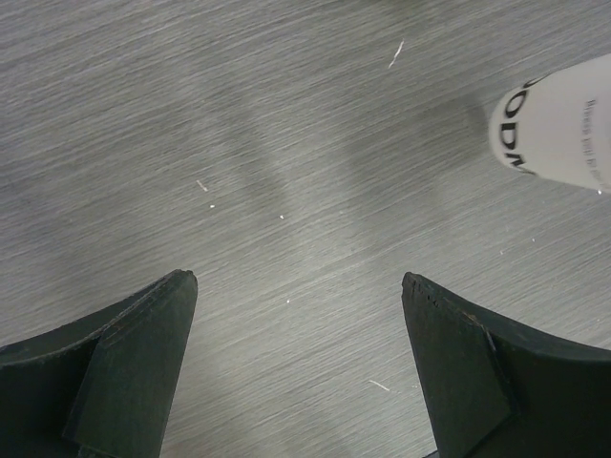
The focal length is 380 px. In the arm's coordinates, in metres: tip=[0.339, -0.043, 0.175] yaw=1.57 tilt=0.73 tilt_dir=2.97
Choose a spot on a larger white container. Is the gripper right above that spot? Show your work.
Larger white container: at (550, 126)
Going straight down, the gripper lands at: (269, 223)
Error right in the image ≈ 0.151 m
Error up in the image ≈ 0.067 m
Image right, in the arm's axes = (cos(yaw), sin(yaw)) = (cos(1.57), sin(1.57)) = (0.001, 1.000)
Image up, in the arm's axes = (-sin(yaw), cos(yaw)) = (-1.000, 0.001)
Move = error right × image right + error up × image up = 0.151 × (0.001, 1.000) + 0.067 × (-1.000, 0.001) = (-0.067, 0.151) m
Target = tip + move = (0.339, -0.043) + (-0.067, 0.151) = (0.272, 0.108) m
Distance to move = √((-0.067)² + 0.151²) = 0.165 m
Lined up (within 0.02 m)? 0.165 ≥ 0.02, so no
